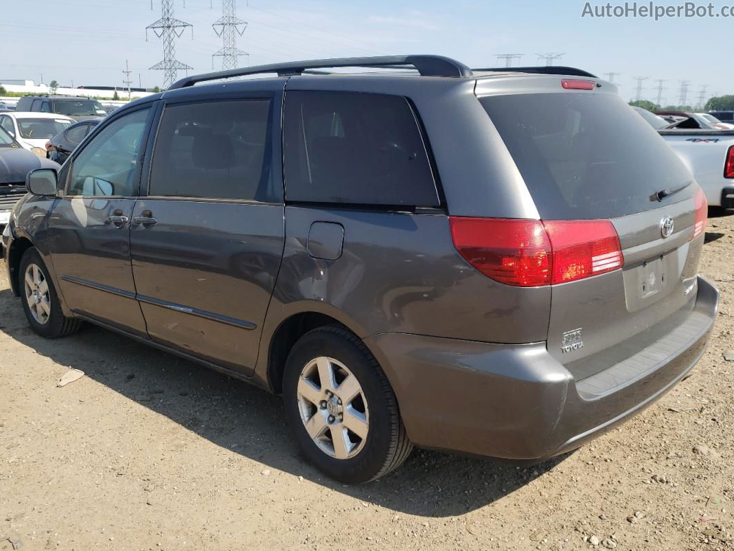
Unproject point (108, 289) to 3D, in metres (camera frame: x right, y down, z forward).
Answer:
(-1.69, 0.09, 4.51)

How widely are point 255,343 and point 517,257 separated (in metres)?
1.55

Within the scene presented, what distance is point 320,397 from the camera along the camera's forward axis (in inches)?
128

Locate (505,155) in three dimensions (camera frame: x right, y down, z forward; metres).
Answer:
(0.54, -0.46, 2.68)

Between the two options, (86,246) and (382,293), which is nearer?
(382,293)

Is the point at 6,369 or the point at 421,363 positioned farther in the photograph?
the point at 6,369

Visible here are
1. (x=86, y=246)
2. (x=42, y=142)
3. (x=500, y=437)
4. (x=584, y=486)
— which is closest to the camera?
(x=500, y=437)

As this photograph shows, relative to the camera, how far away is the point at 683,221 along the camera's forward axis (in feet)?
10.6

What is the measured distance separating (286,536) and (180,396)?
5.47 ft

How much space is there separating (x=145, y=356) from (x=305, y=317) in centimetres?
221

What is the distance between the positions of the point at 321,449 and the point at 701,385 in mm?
2496

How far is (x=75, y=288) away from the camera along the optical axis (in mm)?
4863

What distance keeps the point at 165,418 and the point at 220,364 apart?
530mm

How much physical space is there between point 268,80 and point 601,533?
2.71m

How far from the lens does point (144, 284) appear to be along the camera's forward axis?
4179 mm

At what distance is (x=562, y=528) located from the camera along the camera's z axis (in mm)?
2917

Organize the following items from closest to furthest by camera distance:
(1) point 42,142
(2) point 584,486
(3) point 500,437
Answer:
1. (3) point 500,437
2. (2) point 584,486
3. (1) point 42,142

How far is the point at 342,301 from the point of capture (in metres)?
3.00

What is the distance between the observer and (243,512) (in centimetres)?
307

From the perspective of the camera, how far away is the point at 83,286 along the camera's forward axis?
475 centimetres

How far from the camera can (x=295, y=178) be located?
3.32 meters

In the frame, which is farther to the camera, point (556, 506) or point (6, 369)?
point (6, 369)

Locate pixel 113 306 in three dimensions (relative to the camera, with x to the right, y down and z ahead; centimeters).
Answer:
(-167, 21, 453)
